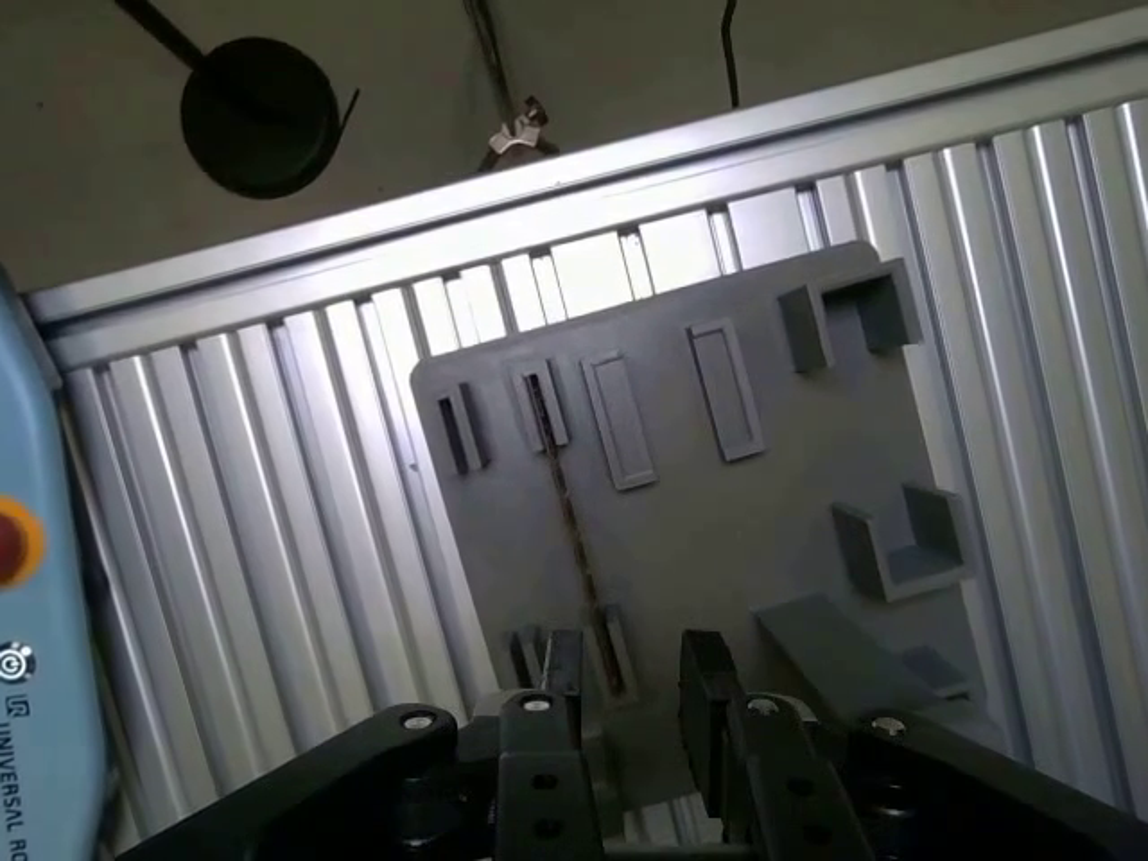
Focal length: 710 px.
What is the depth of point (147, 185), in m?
1.085
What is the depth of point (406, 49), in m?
1.067
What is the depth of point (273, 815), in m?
0.089
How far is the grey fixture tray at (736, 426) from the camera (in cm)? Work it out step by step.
Physical size ~ 20.4 cm
Edge pixels: (474, 599), (930, 472)
Apparent size = sqrt((930 - 474)**2 + (599 - 472)**2) = 473 px
Depth = focal length * physical size / apparent size = 710 * 20.4 / 473 = 30.6 cm
